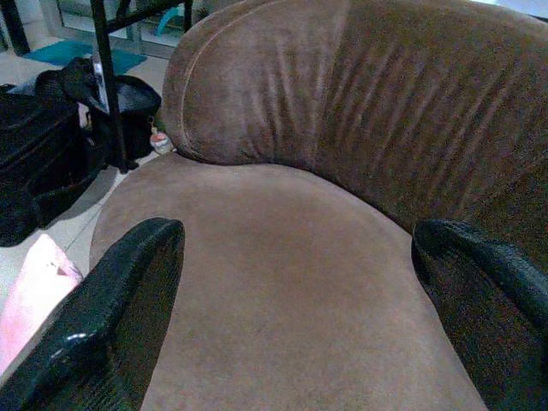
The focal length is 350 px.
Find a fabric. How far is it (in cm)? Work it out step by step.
Position in the image: (488, 293)
Endpoints: (480, 230), (480, 392)
Apparent size = 392 - 230 = 162 px
Real size ≈ 3.6 cm
Depth = focal length × real size / apparent size = 350 × 3.6 / 162 = 7.8 cm
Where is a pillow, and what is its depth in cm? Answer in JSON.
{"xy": [48, 276], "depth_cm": 50.9}
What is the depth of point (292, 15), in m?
0.66
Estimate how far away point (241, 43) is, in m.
0.64
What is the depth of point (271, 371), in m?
0.40
